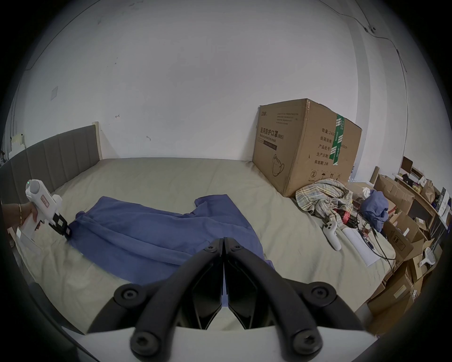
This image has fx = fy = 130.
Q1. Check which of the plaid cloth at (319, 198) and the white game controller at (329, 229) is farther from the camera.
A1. the plaid cloth

